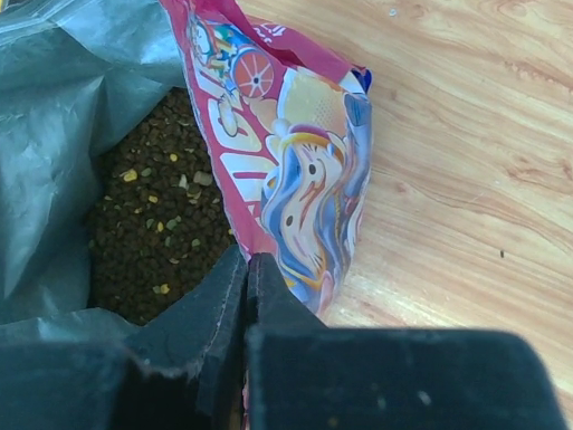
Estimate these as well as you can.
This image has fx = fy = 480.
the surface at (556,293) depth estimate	428 mm
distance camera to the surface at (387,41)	428 mm
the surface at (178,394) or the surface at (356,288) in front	The surface at (178,394)
